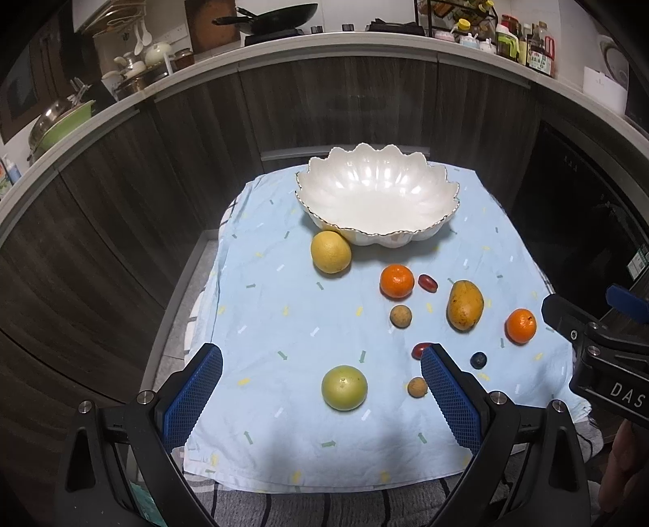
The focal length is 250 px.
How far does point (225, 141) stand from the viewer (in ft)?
2.397

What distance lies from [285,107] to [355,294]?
0.642 m

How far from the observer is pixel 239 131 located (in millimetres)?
703

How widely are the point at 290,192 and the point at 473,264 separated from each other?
1.232 feet

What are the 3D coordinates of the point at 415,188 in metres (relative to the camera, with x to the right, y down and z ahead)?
(0.186, -0.175, 0.451)

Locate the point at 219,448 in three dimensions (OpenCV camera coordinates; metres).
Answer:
(-0.117, 0.197, 0.216)

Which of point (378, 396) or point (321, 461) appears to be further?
point (378, 396)

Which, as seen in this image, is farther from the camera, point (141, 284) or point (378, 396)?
point (141, 284)

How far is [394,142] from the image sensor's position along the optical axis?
0.706m

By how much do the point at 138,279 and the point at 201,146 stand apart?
518 mm

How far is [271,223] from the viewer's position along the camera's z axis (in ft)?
1.440

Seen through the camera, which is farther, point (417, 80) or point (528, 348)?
point (417, 80)

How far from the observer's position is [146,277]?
723 millimetres

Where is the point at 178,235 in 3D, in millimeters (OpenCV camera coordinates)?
(-595, -169, 903)

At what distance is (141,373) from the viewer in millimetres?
656

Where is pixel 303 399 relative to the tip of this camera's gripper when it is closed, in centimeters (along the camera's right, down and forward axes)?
(-2.1, 10.2, 12.2)

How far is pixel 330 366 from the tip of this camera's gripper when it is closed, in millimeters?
161

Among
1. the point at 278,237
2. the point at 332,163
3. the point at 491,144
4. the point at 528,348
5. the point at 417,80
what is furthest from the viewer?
the point at 491,144

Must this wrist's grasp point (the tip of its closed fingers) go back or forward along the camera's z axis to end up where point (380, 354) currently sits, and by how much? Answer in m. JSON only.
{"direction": "forward", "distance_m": 0.148}

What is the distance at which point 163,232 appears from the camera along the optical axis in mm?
803

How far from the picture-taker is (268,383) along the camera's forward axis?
266 mm

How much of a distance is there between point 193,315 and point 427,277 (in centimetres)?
34.6

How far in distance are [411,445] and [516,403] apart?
14.3 centimetres

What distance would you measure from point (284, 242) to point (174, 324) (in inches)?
29.93

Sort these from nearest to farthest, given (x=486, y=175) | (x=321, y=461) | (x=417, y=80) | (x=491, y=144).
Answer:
(x=321, y=461) < (x=417, y=80) < (x=491, y=144) < (x=486, y=175)

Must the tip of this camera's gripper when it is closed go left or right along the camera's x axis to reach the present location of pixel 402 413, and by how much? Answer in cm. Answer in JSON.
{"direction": "right", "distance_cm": 8.7}

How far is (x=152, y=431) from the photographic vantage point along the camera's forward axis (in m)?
0.048
